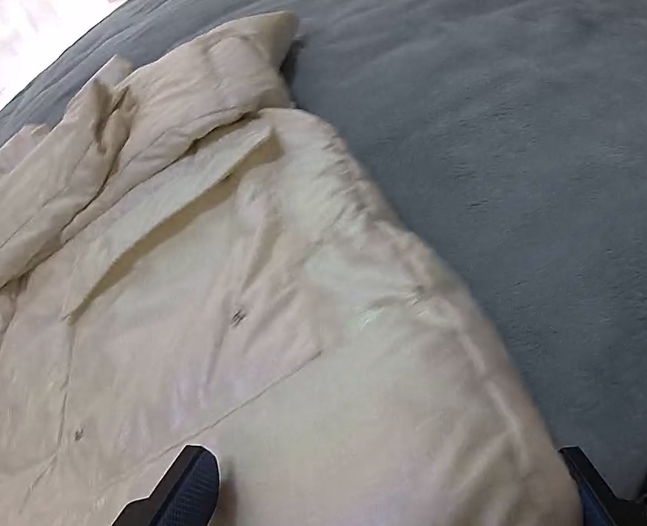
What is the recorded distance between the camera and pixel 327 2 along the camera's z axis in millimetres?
577

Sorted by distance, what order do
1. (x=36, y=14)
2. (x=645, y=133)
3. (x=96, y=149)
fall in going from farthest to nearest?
(x=36, y=14) > (x=96, y=149) > (x=645, y=133)

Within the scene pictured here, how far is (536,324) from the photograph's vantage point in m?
0.20

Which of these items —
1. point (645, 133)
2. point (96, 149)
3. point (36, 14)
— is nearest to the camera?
point (645, 133)

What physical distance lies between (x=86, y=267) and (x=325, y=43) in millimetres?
346

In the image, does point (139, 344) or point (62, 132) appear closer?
point (139, 344)

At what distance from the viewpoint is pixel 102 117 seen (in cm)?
43.8

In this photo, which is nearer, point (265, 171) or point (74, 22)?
point (265, 171)

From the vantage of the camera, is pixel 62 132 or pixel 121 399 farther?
pixel 62 132

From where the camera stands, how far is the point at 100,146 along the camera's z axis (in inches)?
16.43

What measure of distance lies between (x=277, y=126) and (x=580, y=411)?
0.28 metres

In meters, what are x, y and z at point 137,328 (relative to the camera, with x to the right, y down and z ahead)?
(-0.121, 0.039, 0.282)

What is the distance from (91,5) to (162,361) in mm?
1797

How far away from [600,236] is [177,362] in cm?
23.3

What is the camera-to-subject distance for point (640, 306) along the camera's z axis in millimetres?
178

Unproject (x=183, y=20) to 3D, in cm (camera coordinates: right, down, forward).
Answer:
(-28.2, -48.2, 80.3)

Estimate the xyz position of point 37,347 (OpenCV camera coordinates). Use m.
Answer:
(-0.248, 0.064, 0.342)

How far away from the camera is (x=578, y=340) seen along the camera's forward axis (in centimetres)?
18.3

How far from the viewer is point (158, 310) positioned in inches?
10.98

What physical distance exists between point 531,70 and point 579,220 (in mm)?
170

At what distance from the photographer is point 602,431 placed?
154 mm

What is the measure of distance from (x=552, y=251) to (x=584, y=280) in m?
0.03

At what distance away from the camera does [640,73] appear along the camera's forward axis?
280 millimetres
